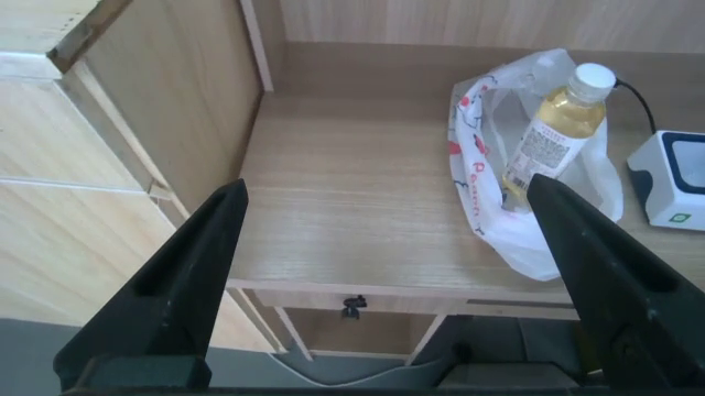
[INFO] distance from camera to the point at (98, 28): 0.263 m
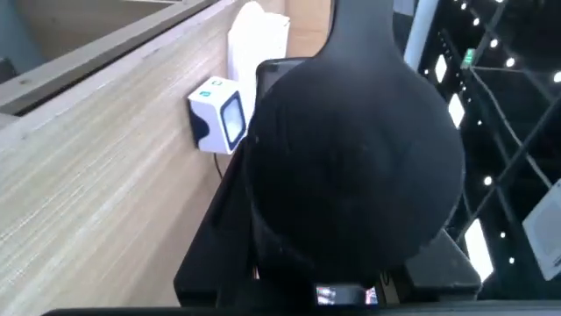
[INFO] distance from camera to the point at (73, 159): 0.267 m
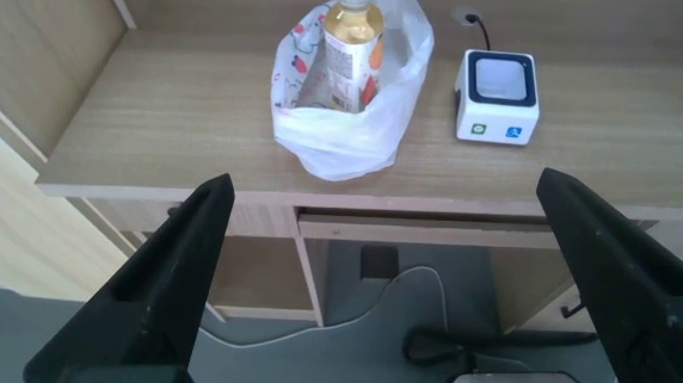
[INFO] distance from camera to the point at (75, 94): 0.581 m
